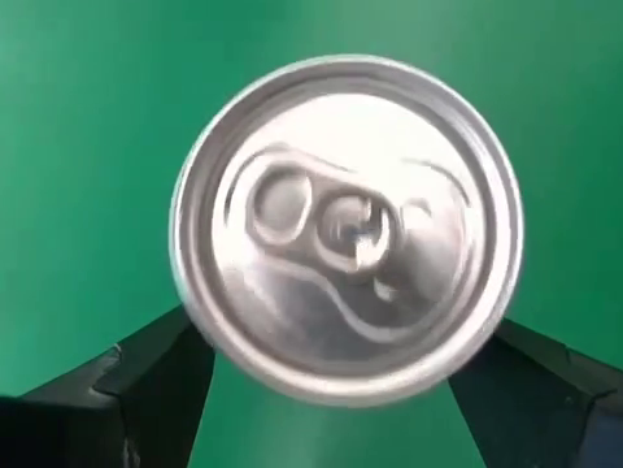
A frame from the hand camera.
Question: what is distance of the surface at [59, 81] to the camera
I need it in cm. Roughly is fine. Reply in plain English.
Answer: I'd say 18 centimetres.

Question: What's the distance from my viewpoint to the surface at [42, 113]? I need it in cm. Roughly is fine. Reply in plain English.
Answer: The depth is 18 centimetres.

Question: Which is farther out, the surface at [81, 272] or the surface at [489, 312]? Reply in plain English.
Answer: The surface at [81, 272].

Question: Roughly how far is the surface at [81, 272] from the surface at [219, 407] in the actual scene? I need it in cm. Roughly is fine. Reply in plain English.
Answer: Looks like 9 centimetres.

